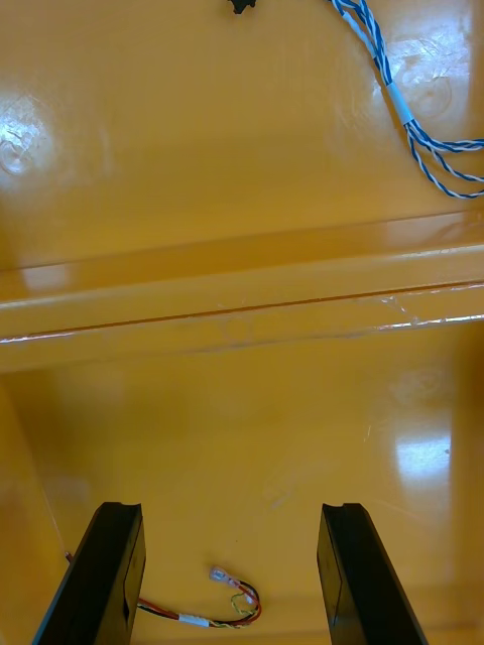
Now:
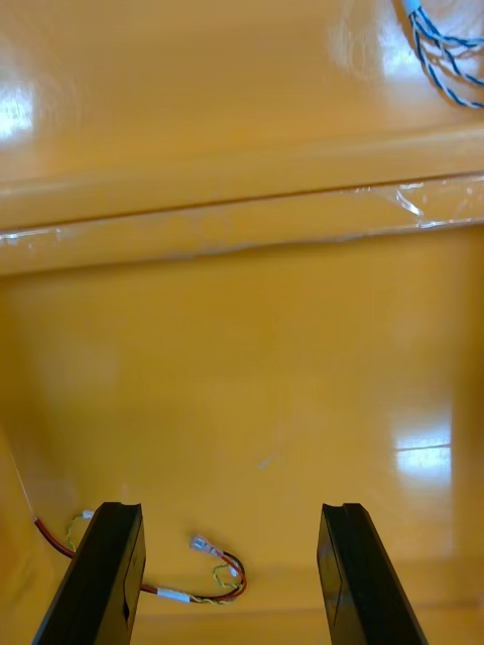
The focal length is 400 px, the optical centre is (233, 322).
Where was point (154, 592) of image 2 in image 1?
[176, 617]
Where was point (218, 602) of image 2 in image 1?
[235, 626]
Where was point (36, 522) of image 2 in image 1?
[67, 556]
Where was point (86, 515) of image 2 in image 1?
hidden
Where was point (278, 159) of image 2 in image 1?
[292, 274]
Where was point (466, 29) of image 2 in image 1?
[453, 134]
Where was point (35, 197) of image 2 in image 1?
[84, 304]
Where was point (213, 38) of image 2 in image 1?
[230, 142]
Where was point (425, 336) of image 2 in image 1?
[422, 391]
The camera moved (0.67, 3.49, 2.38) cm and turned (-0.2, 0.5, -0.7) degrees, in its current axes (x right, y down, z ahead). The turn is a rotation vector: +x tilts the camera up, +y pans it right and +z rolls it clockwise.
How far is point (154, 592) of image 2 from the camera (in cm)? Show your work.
In image 1: (176, 617)
Lens distortion: too large to triangulate
Depth ≈ 28.0 cm
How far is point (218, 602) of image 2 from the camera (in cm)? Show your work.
In image 1: (235, 626)
Lens distortion: too large to triangulate
Depth ≈ 28.1 cm
